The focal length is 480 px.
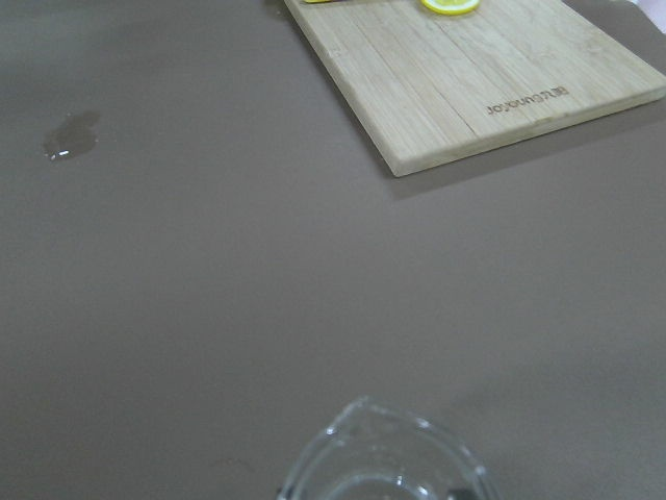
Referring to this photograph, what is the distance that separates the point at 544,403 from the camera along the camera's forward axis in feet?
0.813

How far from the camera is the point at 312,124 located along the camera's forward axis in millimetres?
388

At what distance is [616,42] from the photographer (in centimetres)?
41.4

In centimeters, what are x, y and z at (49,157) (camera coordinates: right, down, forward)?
(-22.2, -7.1, 37.4)

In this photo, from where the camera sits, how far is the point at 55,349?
0.904 ft

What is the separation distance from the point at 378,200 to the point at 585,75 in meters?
0.206

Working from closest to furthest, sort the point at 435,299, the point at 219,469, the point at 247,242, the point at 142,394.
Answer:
the point at 219,469 < the point at 142,394 < the point at 435,299 < the point at 247,242

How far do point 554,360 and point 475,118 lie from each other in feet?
0.610

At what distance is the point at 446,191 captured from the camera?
0.339 m

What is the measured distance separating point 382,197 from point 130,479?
22.4 centimetres

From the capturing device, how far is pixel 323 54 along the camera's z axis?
428 mm

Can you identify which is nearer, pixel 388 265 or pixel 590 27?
pixel 388 265

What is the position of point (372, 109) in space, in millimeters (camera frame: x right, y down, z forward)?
(29, -106, 369)

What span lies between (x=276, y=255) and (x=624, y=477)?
0.220 metres

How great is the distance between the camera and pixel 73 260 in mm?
313

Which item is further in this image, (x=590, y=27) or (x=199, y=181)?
(x=590, y=27)

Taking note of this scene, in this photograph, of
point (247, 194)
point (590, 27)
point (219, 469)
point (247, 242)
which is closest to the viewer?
point (219, 469)

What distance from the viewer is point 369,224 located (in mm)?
324

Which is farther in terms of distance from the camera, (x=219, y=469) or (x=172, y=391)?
(x=172, y=391)

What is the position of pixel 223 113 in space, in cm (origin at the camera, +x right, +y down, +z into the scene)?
(-9.2, -11.3, 40.1)

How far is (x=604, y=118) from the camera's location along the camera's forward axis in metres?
0.380

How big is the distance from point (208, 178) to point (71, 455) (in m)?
0.197

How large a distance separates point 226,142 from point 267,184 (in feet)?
0.197
